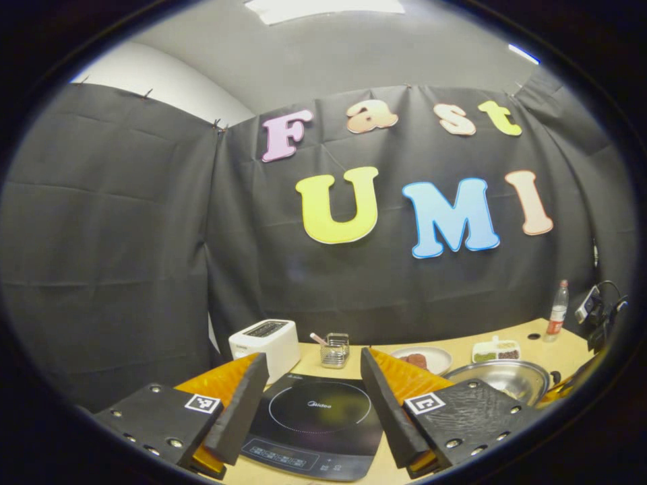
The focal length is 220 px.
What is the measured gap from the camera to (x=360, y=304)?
2.626ft

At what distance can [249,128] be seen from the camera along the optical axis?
113.1cm

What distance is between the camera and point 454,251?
72.1 centimetres

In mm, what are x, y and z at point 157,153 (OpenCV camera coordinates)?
(-847, -532, 770)

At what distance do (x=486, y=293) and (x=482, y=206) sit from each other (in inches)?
15.60

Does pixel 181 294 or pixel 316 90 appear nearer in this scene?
pixel 181 294

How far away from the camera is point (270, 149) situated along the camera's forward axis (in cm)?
103.9

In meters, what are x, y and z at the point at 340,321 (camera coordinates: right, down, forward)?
(0.069, 0.362, 0.815)

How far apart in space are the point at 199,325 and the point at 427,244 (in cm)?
106.8

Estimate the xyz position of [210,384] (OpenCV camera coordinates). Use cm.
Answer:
(-6.4, 9.3, 8.6)

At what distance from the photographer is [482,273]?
67.3cm

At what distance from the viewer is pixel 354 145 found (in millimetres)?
892

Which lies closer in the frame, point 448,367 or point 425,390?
point 425,390

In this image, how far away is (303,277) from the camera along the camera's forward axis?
87.2 cm

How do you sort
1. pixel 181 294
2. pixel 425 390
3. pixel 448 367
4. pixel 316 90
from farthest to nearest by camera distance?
1. pixel 316 90
2. pixel 181 294
3. pixel 448 367
4. pixel 425 390

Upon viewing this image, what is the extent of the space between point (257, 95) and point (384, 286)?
264.8 cm

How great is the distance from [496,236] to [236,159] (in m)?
1.378

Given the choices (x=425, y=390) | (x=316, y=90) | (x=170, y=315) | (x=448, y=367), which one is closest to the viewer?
(x=425, y=390)

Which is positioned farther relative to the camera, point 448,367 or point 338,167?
point 338,167

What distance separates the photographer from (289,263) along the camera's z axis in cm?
89.6

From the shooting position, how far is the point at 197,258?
0.920 metres

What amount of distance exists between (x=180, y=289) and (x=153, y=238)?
292 mm

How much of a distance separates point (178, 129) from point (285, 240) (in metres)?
1.023
